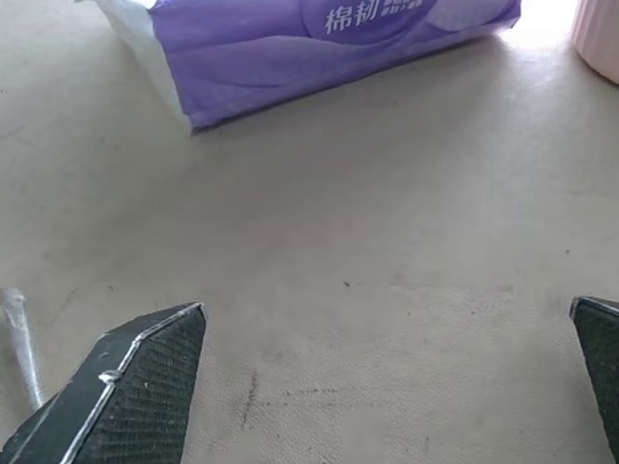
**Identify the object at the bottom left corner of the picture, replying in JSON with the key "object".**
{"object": "black gripper finger"}

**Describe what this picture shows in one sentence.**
A purple plastic-wrapped pack with Chinese characters lies on a grey surface near a partly visible pinkish object, with two dark gripper fingers in the lower corners.

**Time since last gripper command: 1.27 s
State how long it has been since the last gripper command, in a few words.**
1.27 seconds

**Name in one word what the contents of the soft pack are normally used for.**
Wiping

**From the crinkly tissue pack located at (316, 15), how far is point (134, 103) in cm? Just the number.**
6.9

